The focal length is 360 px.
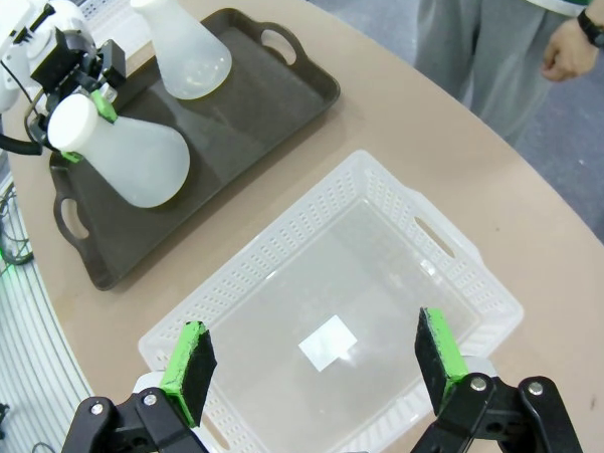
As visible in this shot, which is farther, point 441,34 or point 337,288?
point 441,34

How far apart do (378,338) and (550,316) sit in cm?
19.5

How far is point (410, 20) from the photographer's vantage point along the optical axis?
159.7 centimetres

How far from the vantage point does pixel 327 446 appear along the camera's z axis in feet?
1.067

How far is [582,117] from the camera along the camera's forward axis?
1.309 meters

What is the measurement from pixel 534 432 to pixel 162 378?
113 mm

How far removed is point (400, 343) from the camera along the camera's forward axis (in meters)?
0.346

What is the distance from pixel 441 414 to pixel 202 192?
0.402 metres

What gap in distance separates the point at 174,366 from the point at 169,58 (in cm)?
41.9

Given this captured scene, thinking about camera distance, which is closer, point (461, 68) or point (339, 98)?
point (339, 98)

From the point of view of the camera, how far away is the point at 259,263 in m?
0.361

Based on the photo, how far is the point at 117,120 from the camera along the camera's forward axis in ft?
1.035

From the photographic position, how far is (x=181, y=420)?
3.37 inches

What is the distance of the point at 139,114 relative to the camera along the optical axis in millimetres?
503

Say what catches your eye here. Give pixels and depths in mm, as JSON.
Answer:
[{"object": "white basket", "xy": [388, 217], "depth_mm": 379}]

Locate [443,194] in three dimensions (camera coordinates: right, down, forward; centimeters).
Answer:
(15.8, -3.7, 38.6)

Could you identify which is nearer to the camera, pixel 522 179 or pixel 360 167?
pixel 360 167

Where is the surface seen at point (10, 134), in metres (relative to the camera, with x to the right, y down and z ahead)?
(-0.626, -0.206, 0.584)
